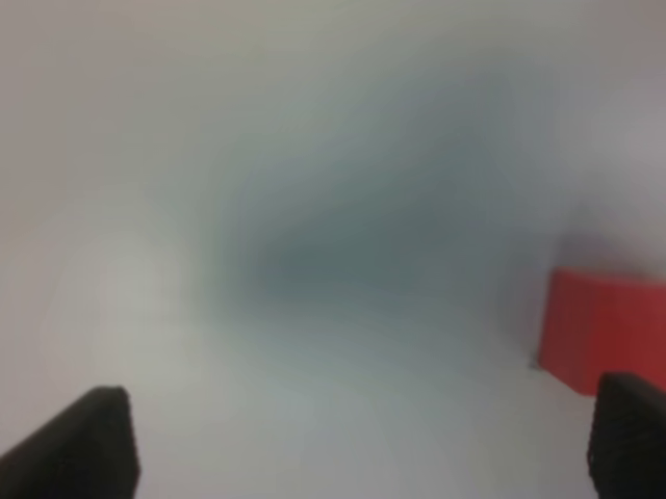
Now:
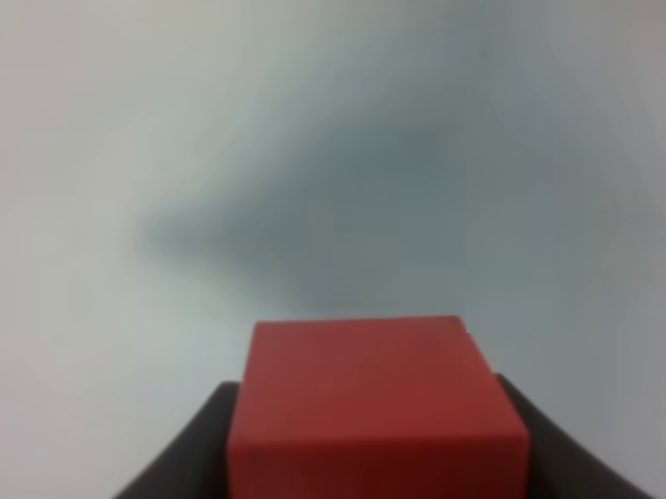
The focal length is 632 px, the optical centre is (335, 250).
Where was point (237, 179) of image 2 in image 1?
[552, 239]
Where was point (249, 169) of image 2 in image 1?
[561, 234]
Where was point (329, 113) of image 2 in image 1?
[623, 208]
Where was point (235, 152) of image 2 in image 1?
[556, 221]
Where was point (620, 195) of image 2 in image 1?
out of view
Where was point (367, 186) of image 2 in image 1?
[637, 261]
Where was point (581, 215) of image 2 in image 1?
out of view
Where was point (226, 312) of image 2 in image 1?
[518, 331]
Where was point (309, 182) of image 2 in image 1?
[599, 250]
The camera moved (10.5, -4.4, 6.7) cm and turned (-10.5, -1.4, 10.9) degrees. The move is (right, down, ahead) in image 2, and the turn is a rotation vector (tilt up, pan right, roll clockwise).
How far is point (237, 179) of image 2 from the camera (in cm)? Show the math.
Match in image 1: (552, 239)
Lens distortion: small
Corrected for the turn = (552, 239) rotated by (10.5, 1.4, -10.9) degrees = (558, 77)
Shift in x = 558 - 237 = 321 px
Pixels from centre = 558 - 335 = 223 px
Depth = (focal length · move right - pixels from centre · move ahead) / shift = (632 · 10.5 - 223 · 6.7) / 321 = (6636 - 1494.1) / 321 = 5141.9 / 321 = 16.0 cm
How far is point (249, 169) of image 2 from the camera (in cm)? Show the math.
Match in image 1: (561, 234)
Lens distortion: small
Corrected for the turn = (561, 234) rotated by (10.5, 1.4, -10.9) degrees = (567, 70)
Shift in x = 567 - 249 = 318 px
Pixels from centre = 567 - 335 = 232 px
Depth = (focal length · move right - pixels from centre · move ahead) / shift = (632 · 10.5 - 232 · 6.7) / 318 = (6636 - 1554.4) / 318 = 5081.6 / 318 = 16.0 cm
